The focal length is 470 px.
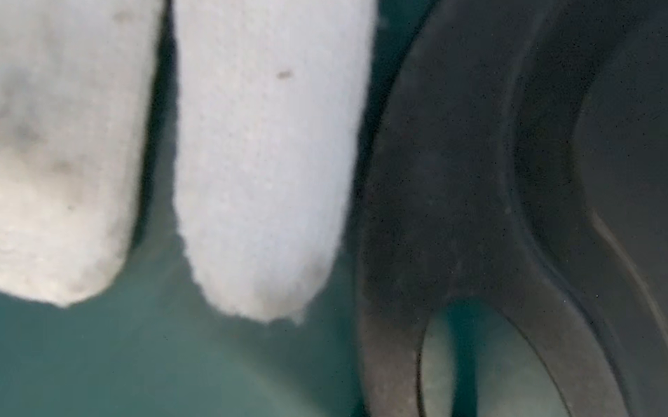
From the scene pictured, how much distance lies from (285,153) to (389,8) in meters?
0.022

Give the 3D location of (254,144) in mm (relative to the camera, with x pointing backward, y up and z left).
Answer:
(-63, 8, 10)

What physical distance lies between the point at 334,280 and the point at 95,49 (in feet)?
0.148

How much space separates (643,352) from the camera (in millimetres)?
71

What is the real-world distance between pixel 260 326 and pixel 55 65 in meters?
0.048

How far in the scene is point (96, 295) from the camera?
3.56 inches

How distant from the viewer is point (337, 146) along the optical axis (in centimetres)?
6.2

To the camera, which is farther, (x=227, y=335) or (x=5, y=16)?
(x=227, y=335)

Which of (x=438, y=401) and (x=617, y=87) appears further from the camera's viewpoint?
(x=438, y=401)

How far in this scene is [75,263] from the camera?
8.1cm

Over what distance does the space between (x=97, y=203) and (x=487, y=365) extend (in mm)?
65

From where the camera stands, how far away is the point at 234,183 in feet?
0.217

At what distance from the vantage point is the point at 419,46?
2.34 inches

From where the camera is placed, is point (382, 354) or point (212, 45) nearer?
point (212, 45)

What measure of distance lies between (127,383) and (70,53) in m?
0.059

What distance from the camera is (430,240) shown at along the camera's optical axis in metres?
0.071

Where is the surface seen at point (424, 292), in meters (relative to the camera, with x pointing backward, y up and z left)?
(-0.075, -0.012, -0.015)

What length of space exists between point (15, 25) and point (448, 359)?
7.6 cm

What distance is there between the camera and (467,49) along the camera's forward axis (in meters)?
0.058

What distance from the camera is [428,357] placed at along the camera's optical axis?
0.262ft

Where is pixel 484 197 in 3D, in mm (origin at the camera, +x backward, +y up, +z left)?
(-66, 1, -22)
